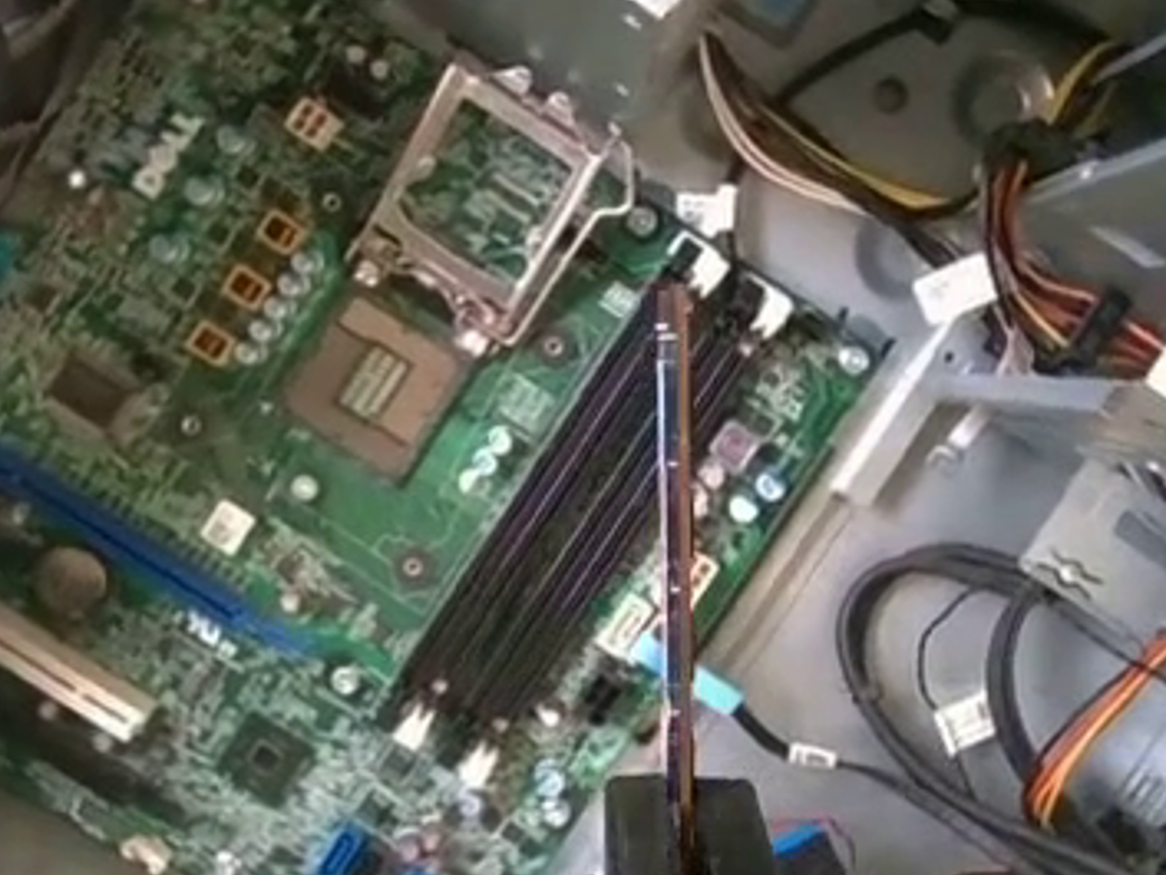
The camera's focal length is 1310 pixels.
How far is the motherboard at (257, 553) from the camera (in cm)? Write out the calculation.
Physical span ≈ 24.7 cm
Opposite edges: (83, 826), (544, 106)
Span in the image = sqrt((544 - 83)^2 + (826 - 106)^2) = 855 px
Depth = focal length * physical span / span in the image = 1310 * 24.7 / 855 = 37.8 cm
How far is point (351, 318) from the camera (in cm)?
36.7
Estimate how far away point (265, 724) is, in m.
0.38
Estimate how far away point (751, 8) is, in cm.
37.4
